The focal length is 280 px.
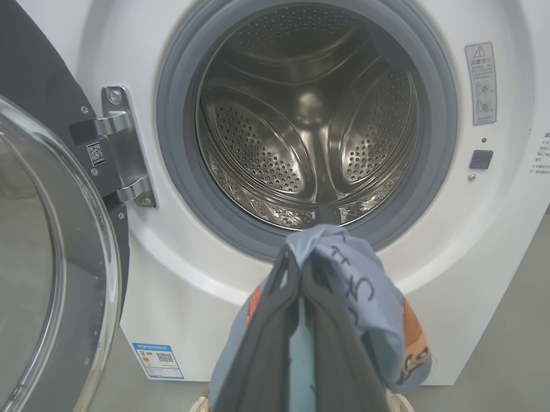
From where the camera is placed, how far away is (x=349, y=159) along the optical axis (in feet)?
1.944

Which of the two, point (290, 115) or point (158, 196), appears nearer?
point (158, 196)

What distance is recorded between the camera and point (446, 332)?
0.407 meters

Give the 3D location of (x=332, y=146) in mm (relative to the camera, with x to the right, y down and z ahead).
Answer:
(122, -128, 596)

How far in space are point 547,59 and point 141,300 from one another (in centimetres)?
55.8

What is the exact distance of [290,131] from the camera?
0.603 metres

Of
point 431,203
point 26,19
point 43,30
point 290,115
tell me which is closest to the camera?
point 26,19

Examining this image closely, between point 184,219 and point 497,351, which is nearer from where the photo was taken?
point 184,219

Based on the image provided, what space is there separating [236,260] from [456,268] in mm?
293

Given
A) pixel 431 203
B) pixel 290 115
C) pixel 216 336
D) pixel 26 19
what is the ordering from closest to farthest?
pixel 26 19 → pixel 431 203 → pixel 216 336 → pixel 290 115

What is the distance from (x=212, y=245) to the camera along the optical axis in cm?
38.8

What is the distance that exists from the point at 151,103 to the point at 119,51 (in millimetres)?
53

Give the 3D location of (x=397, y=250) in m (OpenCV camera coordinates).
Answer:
(0.164, 0.060, 0.364)

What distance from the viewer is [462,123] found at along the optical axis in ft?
0.900

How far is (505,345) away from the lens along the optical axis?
1.830ft

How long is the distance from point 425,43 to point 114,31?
288 millimetres

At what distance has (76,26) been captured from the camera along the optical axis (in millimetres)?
260

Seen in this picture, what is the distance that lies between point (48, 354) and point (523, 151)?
1.566 ft

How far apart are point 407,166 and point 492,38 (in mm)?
153

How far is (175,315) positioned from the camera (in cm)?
44.0

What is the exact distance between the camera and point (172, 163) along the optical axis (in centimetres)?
33.2

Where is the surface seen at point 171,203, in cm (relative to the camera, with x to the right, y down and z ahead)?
(-12.6, -0.2, 36.1)
